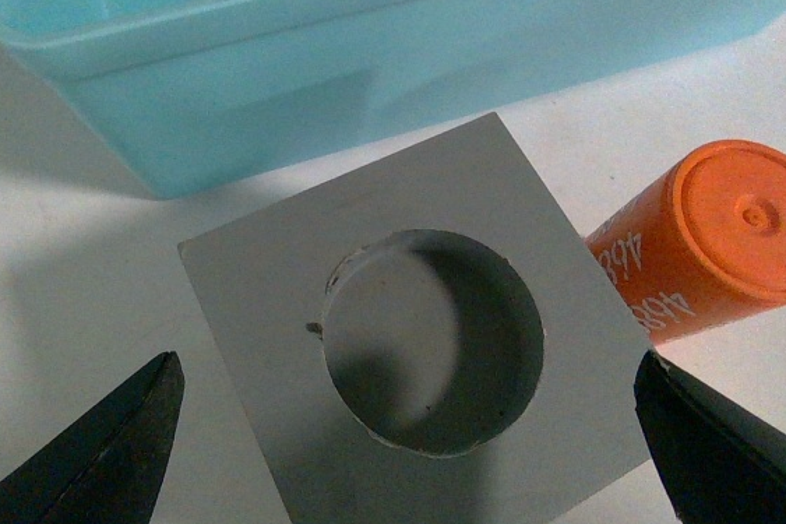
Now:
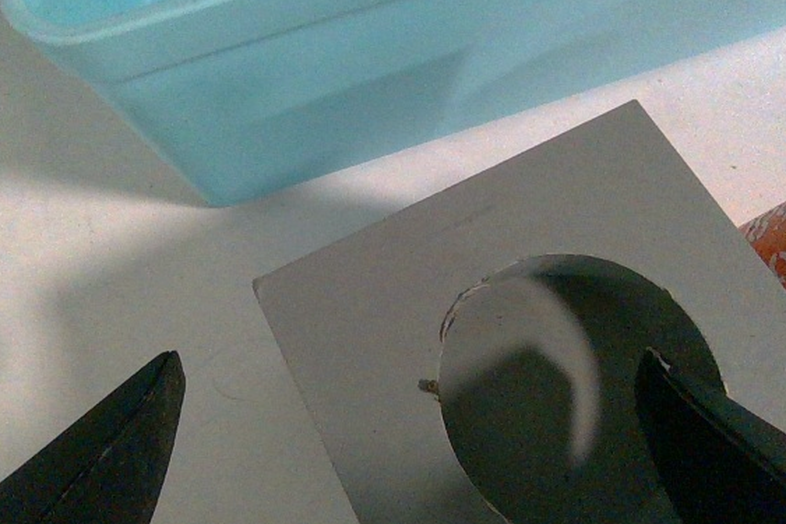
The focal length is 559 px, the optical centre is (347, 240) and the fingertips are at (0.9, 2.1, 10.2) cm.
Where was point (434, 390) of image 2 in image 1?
[318, 331]
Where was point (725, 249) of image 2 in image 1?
[555, 230]
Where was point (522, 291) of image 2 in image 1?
[401, 261]
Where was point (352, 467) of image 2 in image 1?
[250, 389]
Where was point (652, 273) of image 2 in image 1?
[497, 246]
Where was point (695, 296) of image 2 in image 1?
[529, 266]
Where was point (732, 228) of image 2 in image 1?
[560, 214]
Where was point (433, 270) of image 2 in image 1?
[324, 238]
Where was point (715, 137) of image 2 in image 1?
[600, 151]
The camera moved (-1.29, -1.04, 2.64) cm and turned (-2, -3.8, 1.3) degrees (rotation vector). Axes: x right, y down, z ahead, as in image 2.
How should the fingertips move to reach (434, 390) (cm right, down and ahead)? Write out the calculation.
Match in image 1: (318, 331)
Lens distortion: small
Without the rotation = (318, 331) rotated by (2, 3.8, -1.3) degrees = (357, 311)
Shift in y = 311 - 390 = -79 px
Pixels from centre = 311 - 240 = 71 px
Depth = (focal length × move down - pixels from centre × move ahead) / shift = (559 × (-1.04) - 71 × 2.64) / (-79) = (-581.36 - 187.44) / (-79) = -768.8 / (-79) = 9.7 cm
Right of the camera = (x - centre x) × depth / focal length = (434 - 347) × 9.7 / 559 = 1.5 cm
Down from the camera = (y - centre y) × depth / focal length = (390 - 240) × 9.7 / 559 = 2.6 cm
From the fingertips = (right, down, depth) - fingertips = (1.5, 2.6, 9.7) - (0.9, 2.1, 10.2) = (0.6, 0.5, -0.5) cm
Would the fingertips close on that exact spot? yes
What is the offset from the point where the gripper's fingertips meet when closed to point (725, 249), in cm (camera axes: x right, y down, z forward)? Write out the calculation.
Match in image 1: (555, 230)
Lens distortion: small
Without the rotation = (555, 230) rotated by (2, 3.8, -1.3) degrees = (598, 205)
Shift in x = 598 - 725 = -127 px
Pixels from centre = 598 - 347 = 251 px
Depth = (focal length × move right - pixels from centre × move ahead) / shift = (559 × (-1.29) - 251 × 2.64) / (-127) = (-721.11 - 662.64) / (-127) = -1383.75 / (-127) = 10.9 cm
Right of the camera = (x - centre x) × depth / focal length = (725 - 347) × 10.9 / 559 = 7.4 cm
Down from the camera = (y - centre y) × depth / focal length = (249 - 240) × 10.9 / 559 = 0.2 cm
From the fingertips = (right, down, depth) - fingertips = (7.4, 0.2, 10.9) - (0.9, 2.1, 10.2) = (6.5, -1.9, 0.7) cm
Would the fingertips close on that exact spot? no
